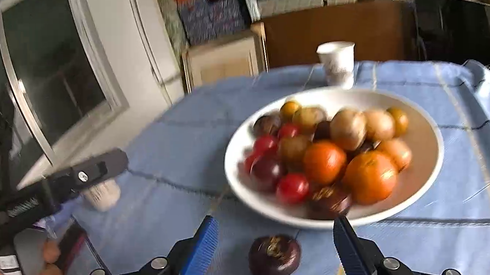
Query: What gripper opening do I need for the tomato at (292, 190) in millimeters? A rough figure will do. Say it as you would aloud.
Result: thirty millimetres
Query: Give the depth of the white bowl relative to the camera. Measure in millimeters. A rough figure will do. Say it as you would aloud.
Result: two hundred twenty-eight millimetres
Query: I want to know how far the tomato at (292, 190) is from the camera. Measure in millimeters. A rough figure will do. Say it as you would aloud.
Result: two hundred six millimetres
